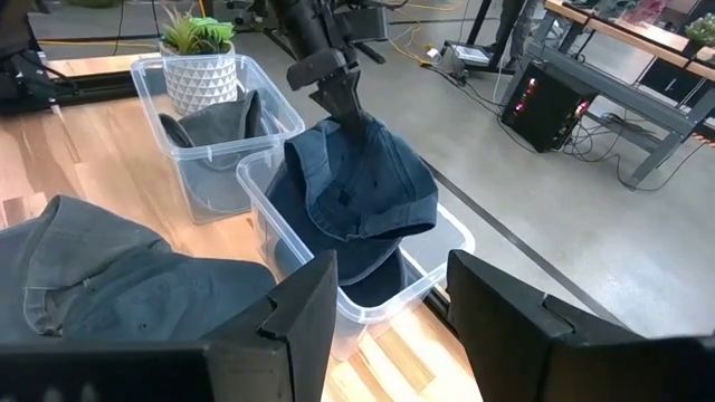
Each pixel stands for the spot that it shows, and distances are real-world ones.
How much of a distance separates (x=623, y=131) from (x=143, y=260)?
316.9 centimetres

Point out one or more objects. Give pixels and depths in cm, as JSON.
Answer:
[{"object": "hat", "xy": [360, 183], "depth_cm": 44.8}, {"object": "bin", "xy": [364, 314], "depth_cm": 32.3}, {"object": "potted plant", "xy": [201, 61], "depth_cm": 59.9}]

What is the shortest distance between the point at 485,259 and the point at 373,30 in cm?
156.4

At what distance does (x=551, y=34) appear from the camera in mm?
2866

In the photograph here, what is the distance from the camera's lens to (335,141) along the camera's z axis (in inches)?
17.21

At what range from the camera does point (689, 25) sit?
7.242ft

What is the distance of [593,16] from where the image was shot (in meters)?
2.410

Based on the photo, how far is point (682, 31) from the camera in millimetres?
2312

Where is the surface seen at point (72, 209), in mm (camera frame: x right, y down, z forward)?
(-342, 8, 419)

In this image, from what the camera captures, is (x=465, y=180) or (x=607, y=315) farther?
(x=465, y=180)

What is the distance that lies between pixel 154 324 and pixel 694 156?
13.754 feet

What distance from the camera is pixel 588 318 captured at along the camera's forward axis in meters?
0.064

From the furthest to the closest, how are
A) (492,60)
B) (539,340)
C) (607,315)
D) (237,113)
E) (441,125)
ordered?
(492,60), (441,125), (607,315), (237,113), (539,340)

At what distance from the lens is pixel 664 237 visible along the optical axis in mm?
2190

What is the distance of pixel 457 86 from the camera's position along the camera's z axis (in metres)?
3.266

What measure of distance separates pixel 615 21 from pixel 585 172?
1006mm

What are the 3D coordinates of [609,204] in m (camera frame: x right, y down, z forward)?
(1.600, 0.017, 2.326)
